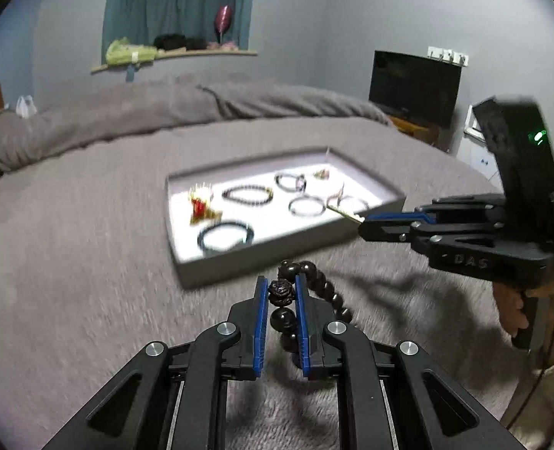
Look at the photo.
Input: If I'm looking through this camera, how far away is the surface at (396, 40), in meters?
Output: Around 1.294 meters
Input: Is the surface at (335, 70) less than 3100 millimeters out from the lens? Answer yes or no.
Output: Yes
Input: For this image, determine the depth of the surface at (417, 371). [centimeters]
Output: Around 5.1 centimeters
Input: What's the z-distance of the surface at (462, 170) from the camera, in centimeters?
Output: Around 51.2 centimeters
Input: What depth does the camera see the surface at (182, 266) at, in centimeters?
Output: Around 18.6 centimeters
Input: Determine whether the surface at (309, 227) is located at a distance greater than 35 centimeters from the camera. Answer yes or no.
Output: No
